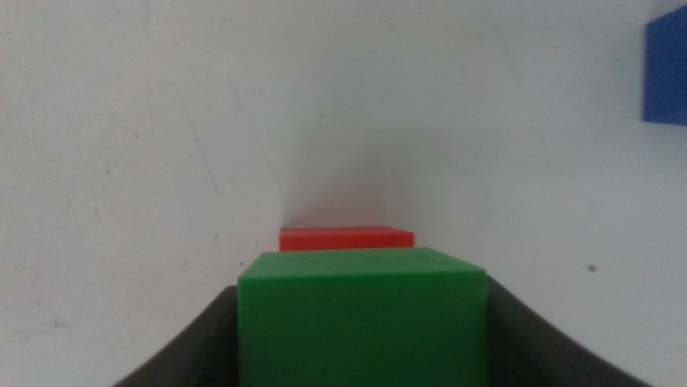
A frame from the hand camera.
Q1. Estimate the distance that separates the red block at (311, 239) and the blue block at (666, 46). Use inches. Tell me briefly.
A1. About 7.4 inches apart.

